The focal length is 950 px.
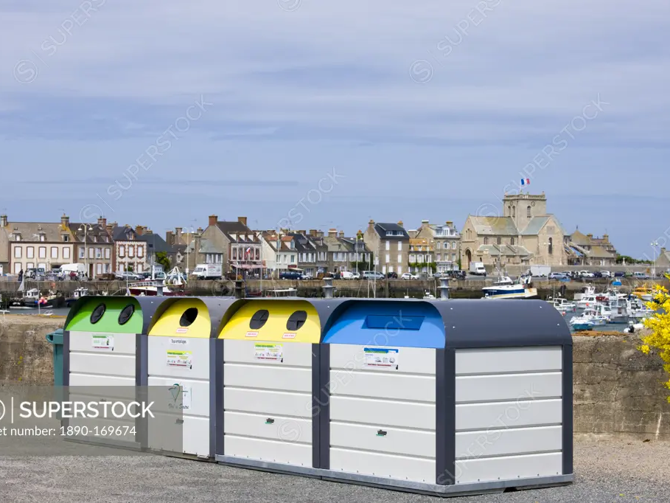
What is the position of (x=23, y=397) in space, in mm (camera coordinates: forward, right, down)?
(15712, -5133, 2410)

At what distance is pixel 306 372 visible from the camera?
10902mm

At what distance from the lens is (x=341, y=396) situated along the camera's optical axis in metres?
10.6

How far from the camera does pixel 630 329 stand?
40.3 m

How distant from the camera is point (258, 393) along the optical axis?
11298 millimetres

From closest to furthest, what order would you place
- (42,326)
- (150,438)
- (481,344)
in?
(481,344), (150,438), (42,326)

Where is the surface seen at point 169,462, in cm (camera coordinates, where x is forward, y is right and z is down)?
(1167, -203, 259)

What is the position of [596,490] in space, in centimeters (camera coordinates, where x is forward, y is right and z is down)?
(1025, 283, 258)

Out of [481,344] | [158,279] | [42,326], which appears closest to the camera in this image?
[481,344]

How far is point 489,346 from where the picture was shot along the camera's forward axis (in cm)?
1002

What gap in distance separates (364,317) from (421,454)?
5.62 feet

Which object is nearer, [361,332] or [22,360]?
[361,332]

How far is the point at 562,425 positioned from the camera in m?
10.4

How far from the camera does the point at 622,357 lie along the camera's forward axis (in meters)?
12.9

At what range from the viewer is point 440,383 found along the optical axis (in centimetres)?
981

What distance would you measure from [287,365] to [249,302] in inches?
47.2

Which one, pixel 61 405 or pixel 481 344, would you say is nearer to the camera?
pixel 481 344

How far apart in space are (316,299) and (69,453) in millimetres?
3784

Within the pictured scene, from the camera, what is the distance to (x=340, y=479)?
1055 cm

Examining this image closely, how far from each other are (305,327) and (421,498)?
8.06ft

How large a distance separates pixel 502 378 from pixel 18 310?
74397mm

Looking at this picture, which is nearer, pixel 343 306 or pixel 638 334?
pixel 343 306

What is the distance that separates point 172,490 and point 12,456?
2771mm
